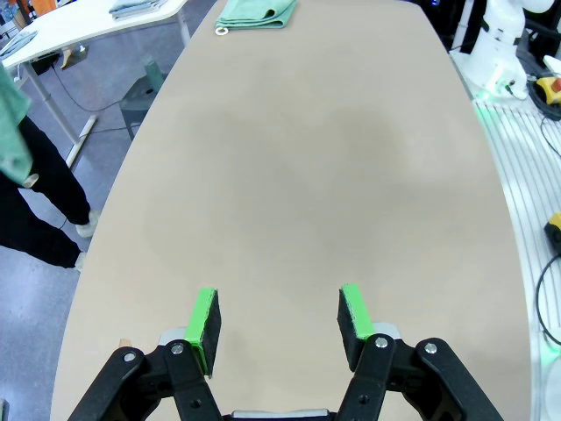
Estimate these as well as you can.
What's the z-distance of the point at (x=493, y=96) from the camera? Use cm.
about 68.1 centimeters

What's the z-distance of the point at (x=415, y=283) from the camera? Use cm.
about 34.2 centimeters

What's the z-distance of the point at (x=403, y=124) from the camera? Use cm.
about 46.6 centimeters

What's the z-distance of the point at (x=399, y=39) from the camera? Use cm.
about 60.6 centimeters

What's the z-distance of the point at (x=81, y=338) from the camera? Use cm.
about 33.2 centimeters

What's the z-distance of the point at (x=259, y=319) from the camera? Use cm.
about 33.7 centimeters

